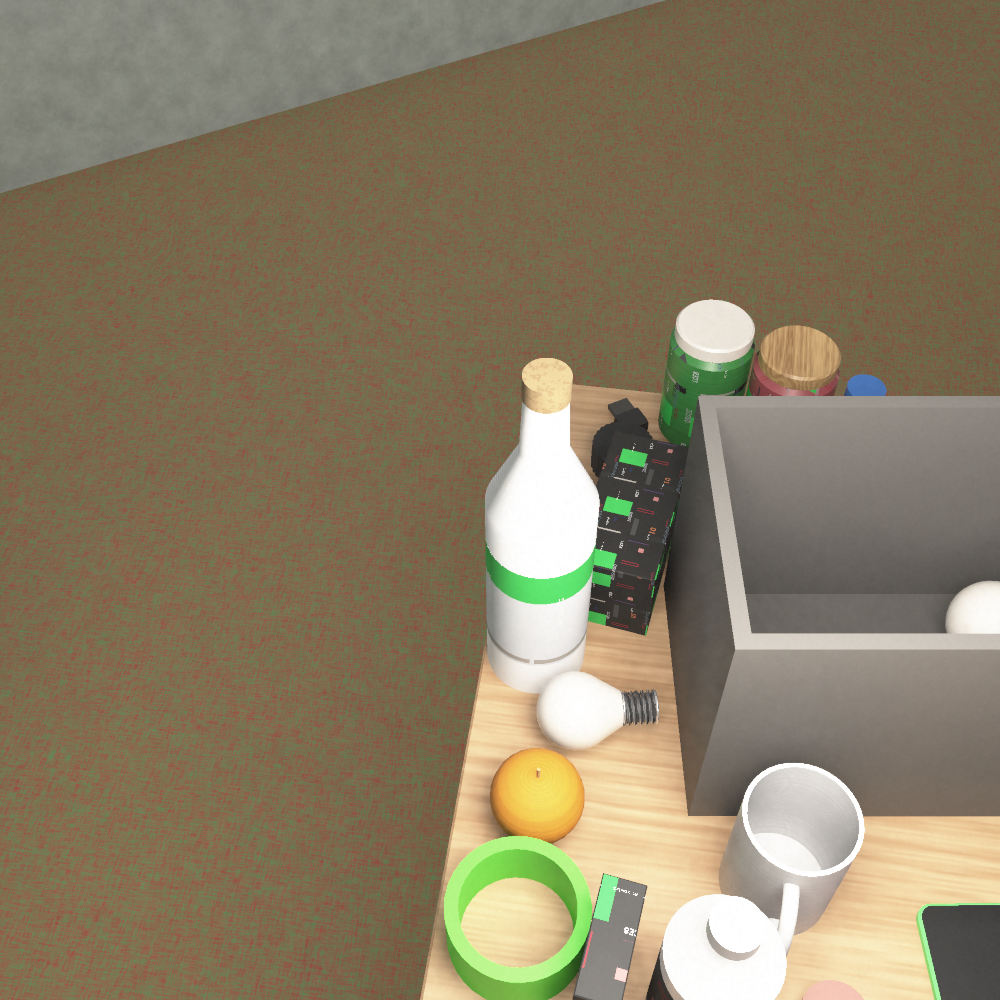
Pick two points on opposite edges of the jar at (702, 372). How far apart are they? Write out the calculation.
True size ≈ 6.8 cm
Edge pixels: (666, 367), (747, 380)
Apparent size = √((747 - 666)² + (380 - 367)²) = 82 px
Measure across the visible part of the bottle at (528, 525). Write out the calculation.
True size ≈ 7.3 cm
Edge pixels: (485, 525), (596, 525)
Apparent size = 596 - 485 = 111 px
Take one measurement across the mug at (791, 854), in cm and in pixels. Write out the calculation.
True size ≈ 6.9 cm
Edge pixels: (735, 823), (839, 882)
Apparent size = √((839 - 735)² + (882 - 823)²) = 120 px
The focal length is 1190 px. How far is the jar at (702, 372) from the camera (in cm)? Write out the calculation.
Depth = focal length × true size / apparent size = 1190 × 6.8 / 82 = 98.7 cm
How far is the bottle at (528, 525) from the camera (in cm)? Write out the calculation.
Depth = focal length × true size / apparent size = 1190 × 7.3 / 111 = 78.3 cm
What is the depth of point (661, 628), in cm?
94.1
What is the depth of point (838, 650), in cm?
67.2
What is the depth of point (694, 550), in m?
0.813
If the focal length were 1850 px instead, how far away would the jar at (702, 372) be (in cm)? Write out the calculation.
Depth = focal length × true size / apparent size = 1850 × 6.8 / 82 = 153.4 cm
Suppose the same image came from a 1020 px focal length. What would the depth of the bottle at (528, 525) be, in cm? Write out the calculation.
Depth = focal length × true size / apparent size = 1020 × 7.3 / 111 = 67.1 cm
